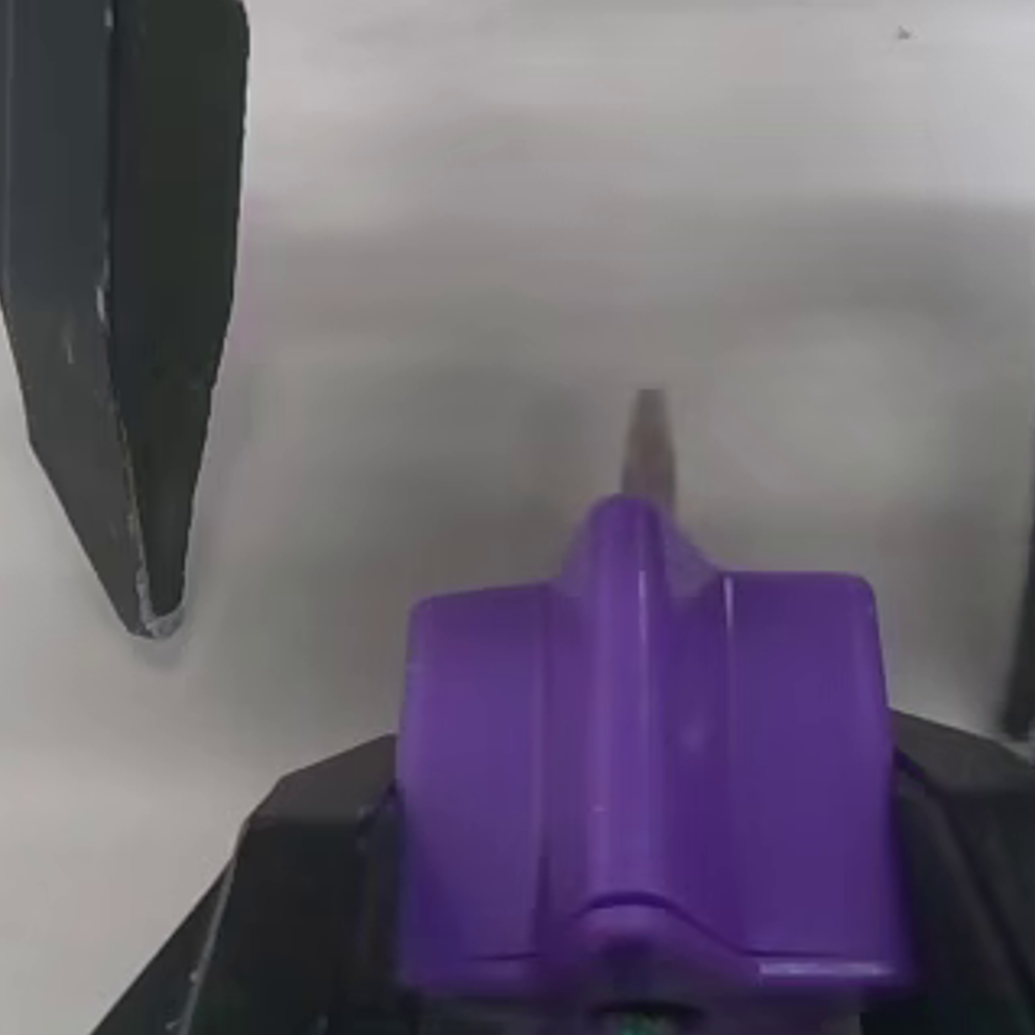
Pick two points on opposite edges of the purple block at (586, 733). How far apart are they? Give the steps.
Physical size ≈ 3.1 cm
Endpoints: (400, 733), (890, 733)
Size in the image = 890 - 400 = 490 px
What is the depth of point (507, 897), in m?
0.075
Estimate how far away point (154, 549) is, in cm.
10.0
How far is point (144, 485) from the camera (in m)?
0.096
